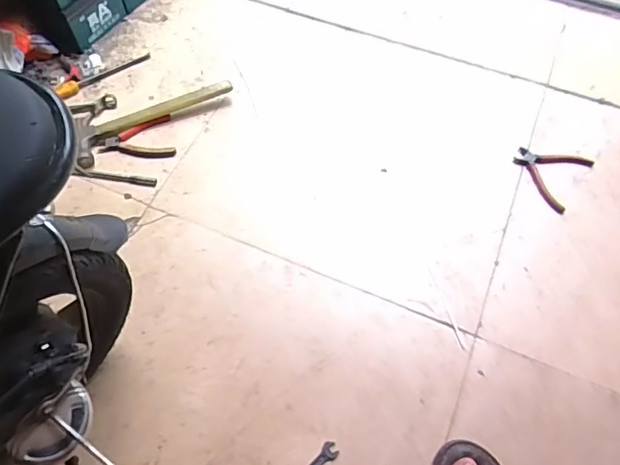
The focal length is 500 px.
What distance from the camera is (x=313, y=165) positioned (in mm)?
938

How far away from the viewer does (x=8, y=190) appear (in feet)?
1.128

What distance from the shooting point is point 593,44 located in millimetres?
1096

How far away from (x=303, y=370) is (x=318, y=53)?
2.305ft

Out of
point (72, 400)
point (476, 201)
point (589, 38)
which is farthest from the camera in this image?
point (589, 38)

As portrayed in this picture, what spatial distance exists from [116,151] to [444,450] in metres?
0.761

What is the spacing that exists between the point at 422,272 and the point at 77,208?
24.22 inches

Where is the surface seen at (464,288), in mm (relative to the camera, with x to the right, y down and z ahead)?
(251, 91, 816)

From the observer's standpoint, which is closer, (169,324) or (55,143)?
(55,143)

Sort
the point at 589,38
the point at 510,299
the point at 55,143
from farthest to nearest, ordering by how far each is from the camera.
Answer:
the point at 589,38 > the point at 510,299 > the point at 55,143

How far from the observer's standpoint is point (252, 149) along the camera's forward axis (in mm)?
950

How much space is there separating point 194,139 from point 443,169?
0.483 m

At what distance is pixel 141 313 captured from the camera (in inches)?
31.34

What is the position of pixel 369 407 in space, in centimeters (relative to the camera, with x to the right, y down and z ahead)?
(8.6, 25.5, 72.7)

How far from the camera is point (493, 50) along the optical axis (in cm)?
115.0

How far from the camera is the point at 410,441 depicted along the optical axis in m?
0.706

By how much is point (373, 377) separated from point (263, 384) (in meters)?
0.163

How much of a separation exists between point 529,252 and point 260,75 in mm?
640

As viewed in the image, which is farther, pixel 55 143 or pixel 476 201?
pixel 476 201

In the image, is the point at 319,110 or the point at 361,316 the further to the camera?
the point at 319,110

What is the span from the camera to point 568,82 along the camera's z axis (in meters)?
1.056

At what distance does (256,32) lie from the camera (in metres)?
1.140

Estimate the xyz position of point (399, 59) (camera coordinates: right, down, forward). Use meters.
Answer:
(0.196, -0.378, 1.093)
